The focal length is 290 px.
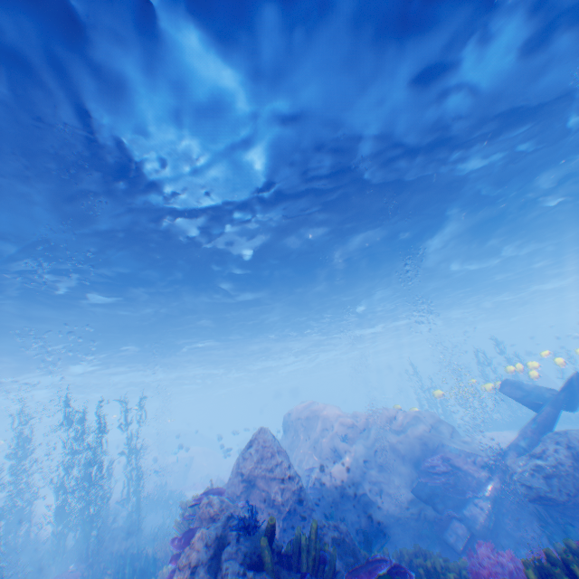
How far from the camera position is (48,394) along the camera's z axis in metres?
34.8

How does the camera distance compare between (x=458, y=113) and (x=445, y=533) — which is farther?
(x=445, y=533)

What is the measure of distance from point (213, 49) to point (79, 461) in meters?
19.3

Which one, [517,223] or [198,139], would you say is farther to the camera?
[517,223]

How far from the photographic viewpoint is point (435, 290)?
26766 millimetres

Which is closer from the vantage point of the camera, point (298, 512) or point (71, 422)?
point (298, 512)

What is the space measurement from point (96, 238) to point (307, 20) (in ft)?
33.4

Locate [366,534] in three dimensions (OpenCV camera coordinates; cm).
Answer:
(254, 804, 952)

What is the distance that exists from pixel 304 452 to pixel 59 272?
16298 mm

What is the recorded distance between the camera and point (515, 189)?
1398 centimetres

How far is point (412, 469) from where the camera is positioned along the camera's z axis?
13.4m

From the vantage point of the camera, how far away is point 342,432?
56.1ft

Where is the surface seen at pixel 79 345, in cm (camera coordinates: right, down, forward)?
(-1572, 416, 2164)

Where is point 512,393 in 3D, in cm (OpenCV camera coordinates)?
(1112, 521, 1444)

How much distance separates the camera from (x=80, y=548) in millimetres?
13031

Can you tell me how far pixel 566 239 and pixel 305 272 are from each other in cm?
1993

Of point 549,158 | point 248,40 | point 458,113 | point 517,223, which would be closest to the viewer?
point 248,40

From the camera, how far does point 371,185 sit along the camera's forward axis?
38.4 ft

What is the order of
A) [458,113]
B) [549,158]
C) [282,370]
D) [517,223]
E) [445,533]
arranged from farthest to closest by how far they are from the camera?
[282,370], [517,223], [549,158], [445,533], [458,113]

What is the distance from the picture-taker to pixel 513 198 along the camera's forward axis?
579 inches

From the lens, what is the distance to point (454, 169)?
11789mm

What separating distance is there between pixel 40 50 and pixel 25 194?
185 inches

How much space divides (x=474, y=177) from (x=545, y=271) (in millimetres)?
23274
